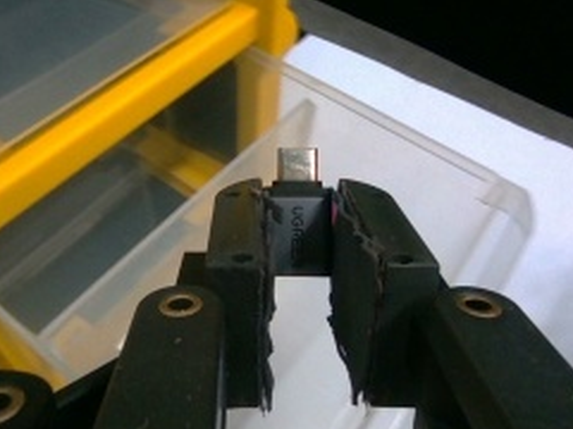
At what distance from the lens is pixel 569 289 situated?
369 millimetres

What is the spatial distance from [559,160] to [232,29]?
375 mm

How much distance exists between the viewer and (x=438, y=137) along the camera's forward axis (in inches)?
18.00

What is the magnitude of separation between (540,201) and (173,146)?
0.305 meters

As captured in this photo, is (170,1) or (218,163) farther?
(218,163)

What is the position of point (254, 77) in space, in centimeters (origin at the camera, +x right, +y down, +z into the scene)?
(-1.2, -5.0, 18.9)

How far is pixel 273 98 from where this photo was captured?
191 millimetres

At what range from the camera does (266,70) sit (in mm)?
183

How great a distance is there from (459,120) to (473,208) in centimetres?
33.3

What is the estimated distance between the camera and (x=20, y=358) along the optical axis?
6.01 inches

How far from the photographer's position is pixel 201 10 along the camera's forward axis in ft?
0.515

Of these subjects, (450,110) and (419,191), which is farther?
(450,110)

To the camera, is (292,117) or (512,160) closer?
(292,117)

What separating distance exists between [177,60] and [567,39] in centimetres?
56.7

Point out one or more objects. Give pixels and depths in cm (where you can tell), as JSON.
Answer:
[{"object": "metal plug", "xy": [294, 165], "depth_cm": 9.4}, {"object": "clear drawer", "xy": [411, 160]}]

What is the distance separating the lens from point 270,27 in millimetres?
173

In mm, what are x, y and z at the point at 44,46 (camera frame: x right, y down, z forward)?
(-57, -40, 117)

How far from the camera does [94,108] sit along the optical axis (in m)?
0.135
